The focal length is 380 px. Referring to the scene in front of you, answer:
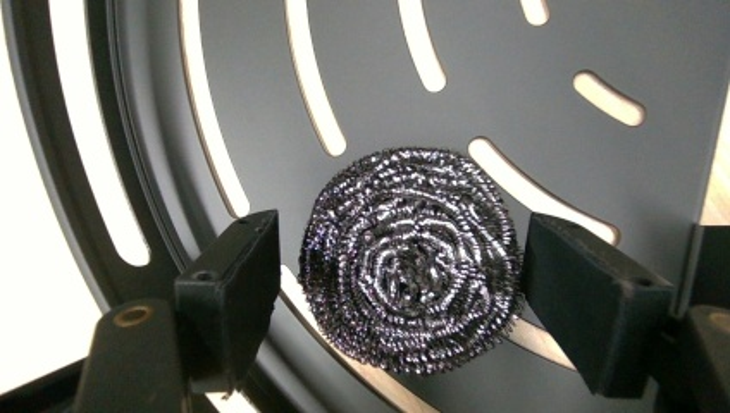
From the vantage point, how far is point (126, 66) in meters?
0.137

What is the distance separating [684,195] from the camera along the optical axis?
0.120 metres

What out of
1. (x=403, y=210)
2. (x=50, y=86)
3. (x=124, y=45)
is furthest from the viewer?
(x=124, y=45)

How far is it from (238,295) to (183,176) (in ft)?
0.267

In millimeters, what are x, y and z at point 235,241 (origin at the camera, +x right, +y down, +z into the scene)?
(-27, 8, 79)

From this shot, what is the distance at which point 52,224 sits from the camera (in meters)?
0.141

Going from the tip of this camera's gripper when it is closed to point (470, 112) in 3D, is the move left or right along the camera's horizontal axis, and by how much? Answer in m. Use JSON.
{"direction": "right", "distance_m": 0.027}

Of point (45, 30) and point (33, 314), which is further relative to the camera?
point (33, 314)

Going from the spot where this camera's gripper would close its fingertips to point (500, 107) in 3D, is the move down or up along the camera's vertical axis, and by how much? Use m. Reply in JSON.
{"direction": "up", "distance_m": 0.040}

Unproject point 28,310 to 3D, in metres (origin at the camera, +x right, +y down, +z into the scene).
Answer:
(-0.128, 0.040, 0.141)

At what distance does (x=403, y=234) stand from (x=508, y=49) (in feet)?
0.293

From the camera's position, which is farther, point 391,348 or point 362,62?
point 362,62

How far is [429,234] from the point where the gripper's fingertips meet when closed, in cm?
4.0

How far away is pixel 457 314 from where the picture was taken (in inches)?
3.36

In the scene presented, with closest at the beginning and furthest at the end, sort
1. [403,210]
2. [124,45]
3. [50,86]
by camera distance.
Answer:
[403,210], [50,86], [124,45]

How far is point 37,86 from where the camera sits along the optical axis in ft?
0.337

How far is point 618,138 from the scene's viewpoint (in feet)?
0.402

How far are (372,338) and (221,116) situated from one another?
100 mm

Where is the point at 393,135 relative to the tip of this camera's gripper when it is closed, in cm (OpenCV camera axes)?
(0.1, -3.1, 1.7)

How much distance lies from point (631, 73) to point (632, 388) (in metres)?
0.103

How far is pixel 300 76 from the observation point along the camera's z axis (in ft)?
0.436

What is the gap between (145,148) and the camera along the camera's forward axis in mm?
136

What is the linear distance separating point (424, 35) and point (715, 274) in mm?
116

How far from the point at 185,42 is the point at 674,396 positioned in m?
0.167

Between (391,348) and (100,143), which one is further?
(100,143)

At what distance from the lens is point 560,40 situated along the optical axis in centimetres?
12.5

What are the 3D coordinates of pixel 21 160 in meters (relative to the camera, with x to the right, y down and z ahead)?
(-0.132, -0.017, 0.143)
